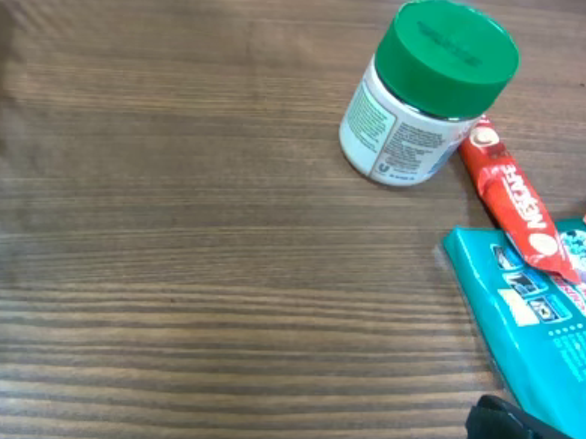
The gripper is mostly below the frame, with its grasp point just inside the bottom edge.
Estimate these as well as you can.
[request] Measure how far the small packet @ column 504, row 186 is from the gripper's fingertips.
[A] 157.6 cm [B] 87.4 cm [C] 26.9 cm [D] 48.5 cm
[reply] [C]
